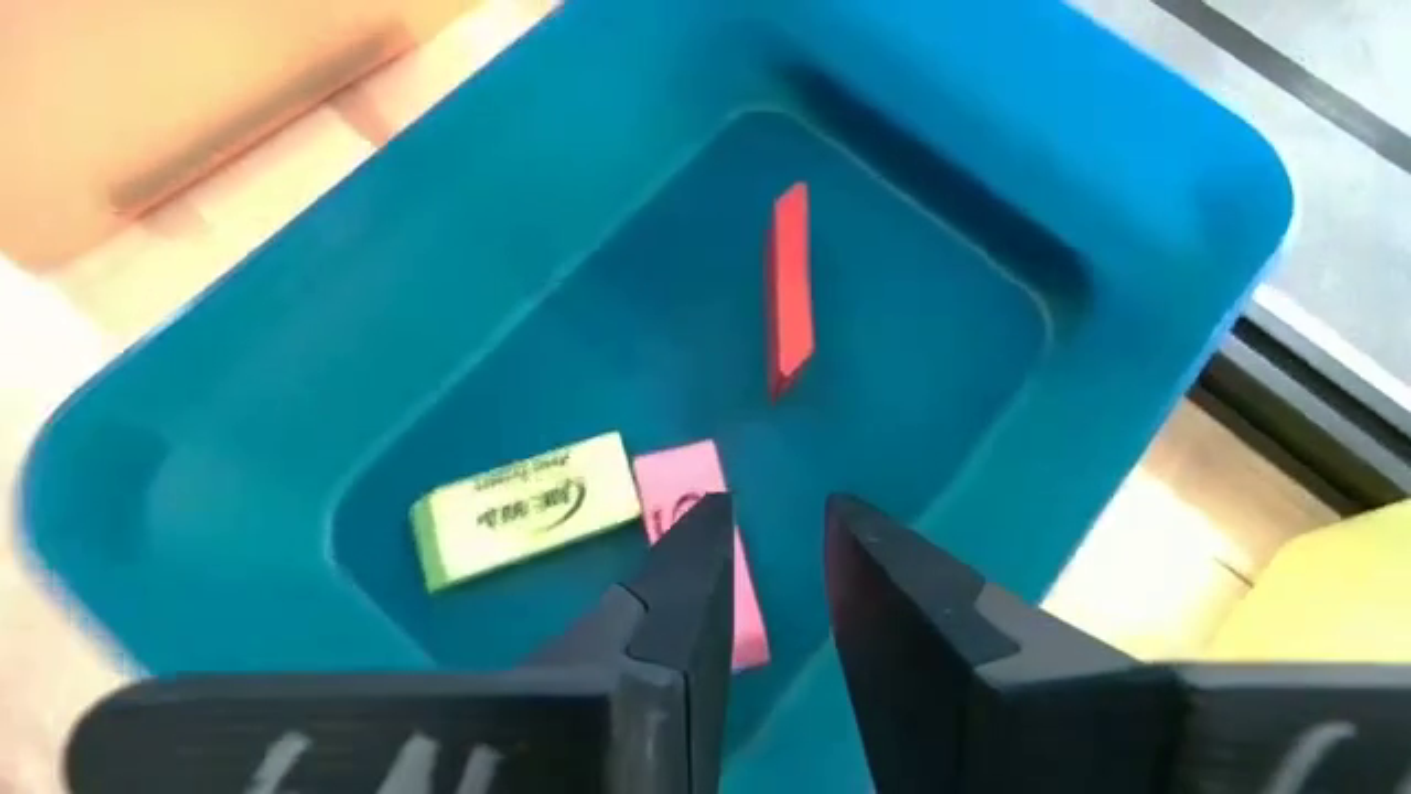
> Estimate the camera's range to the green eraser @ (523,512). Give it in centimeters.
15.8 cm
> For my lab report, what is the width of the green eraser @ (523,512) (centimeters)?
2.1 cm
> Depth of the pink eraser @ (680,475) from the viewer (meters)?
0.163 m
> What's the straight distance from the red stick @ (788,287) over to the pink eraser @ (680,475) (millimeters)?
49 mm
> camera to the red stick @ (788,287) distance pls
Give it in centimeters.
16.3 cm
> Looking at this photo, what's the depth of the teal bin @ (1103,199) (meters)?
0.156 m
